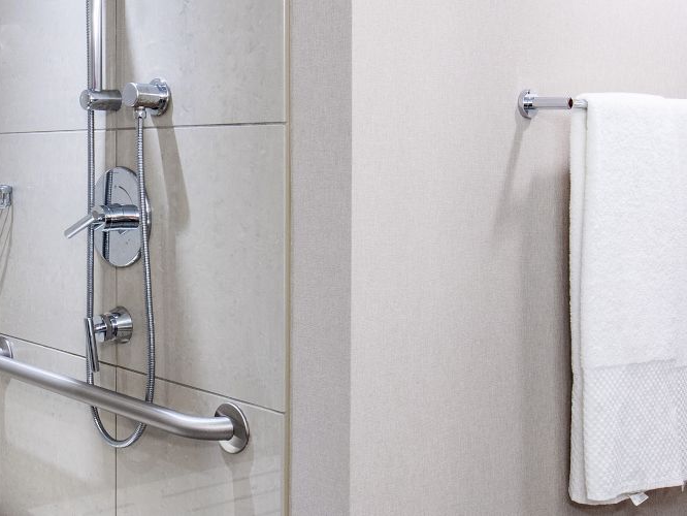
3D dist the towel bar wall mount located at (563,103) to the white towel located at (648,295) (m): 0.4
the towel bar wall mount depth estimate (m): 2.0
